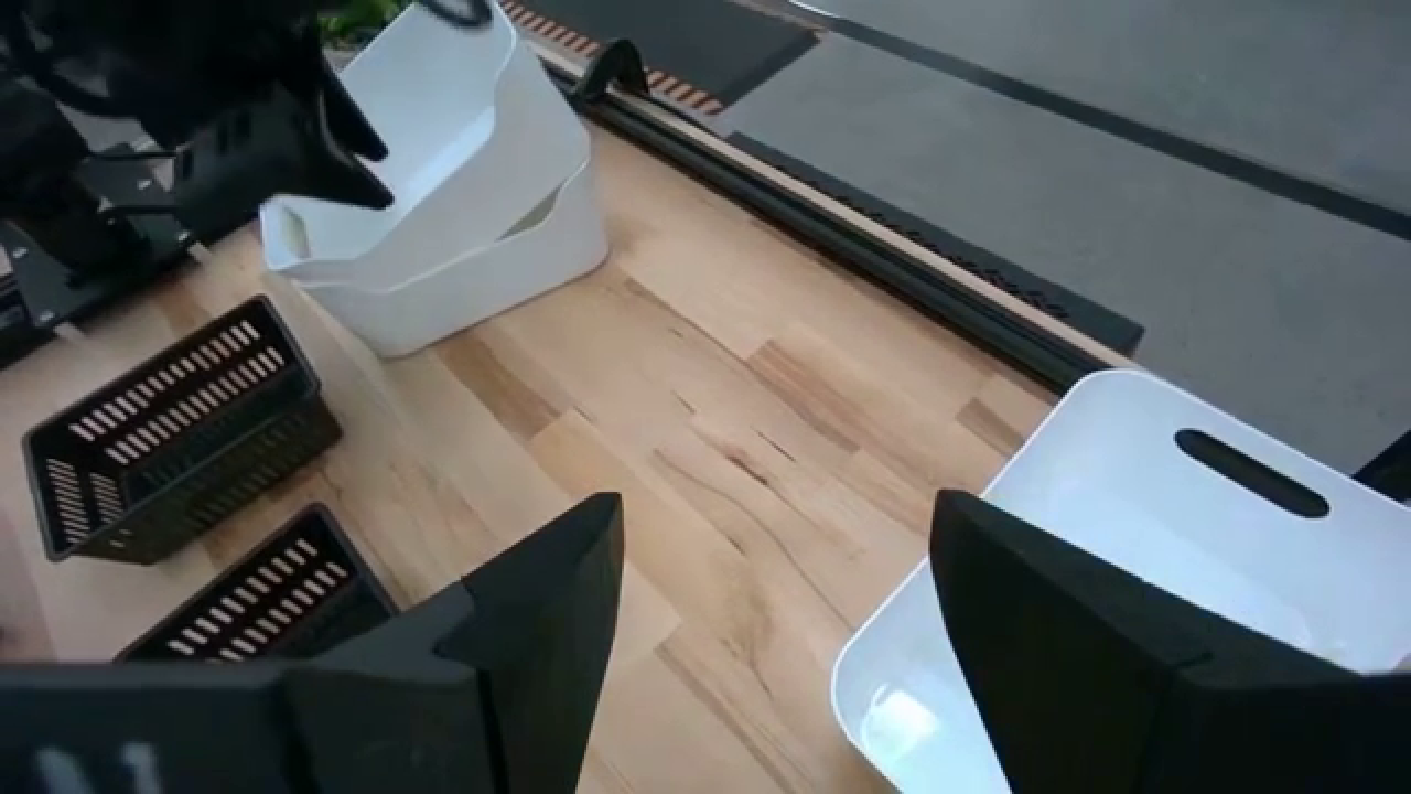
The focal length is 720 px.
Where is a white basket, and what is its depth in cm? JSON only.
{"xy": [453, 91], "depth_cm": 51.3}
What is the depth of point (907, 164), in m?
1.72
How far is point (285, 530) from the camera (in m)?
0.34
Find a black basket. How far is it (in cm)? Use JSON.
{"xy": [148, 462], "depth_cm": 45.5}
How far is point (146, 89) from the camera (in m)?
0.29
